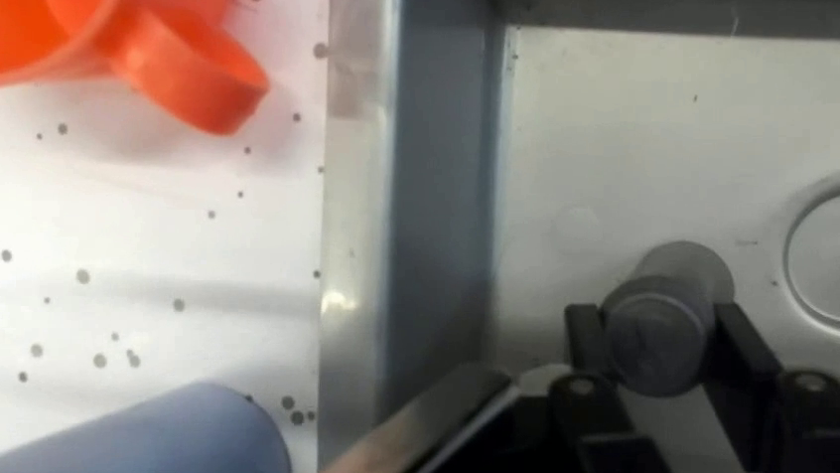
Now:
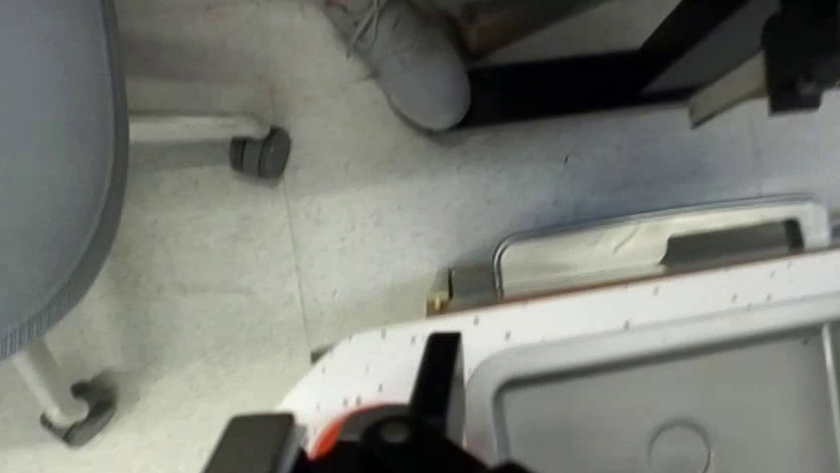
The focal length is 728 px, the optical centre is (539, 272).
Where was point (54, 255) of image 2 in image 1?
out of view
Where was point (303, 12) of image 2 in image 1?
out of view
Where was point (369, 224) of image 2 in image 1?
out of view
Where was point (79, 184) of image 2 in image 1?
out of view
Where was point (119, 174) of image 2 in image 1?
out of view
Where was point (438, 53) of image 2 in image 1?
out of view
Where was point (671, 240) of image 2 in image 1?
out of view
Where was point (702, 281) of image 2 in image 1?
out of view
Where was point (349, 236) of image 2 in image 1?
out of view
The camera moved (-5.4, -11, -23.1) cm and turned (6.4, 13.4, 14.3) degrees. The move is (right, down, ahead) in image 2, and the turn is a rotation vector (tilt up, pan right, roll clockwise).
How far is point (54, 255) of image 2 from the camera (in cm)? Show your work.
Same point in image 1: out of view, so can't triangulate
Estimated depth ≈ 45.2 cm
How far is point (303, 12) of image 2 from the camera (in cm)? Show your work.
Same point in image 1: out of view, so can't triangulate
Estimated depth ≈ 87.5 cm
